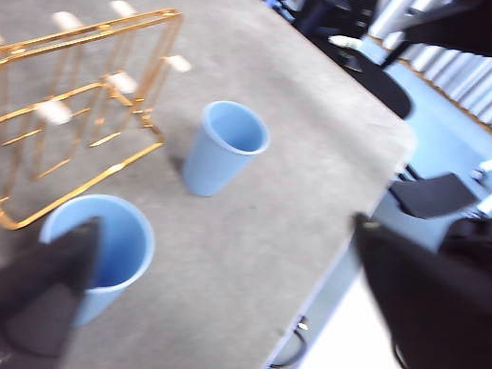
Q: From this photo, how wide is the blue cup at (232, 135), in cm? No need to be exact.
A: 7
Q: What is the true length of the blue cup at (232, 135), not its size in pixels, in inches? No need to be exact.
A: 5
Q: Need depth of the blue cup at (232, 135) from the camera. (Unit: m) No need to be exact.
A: 0.55
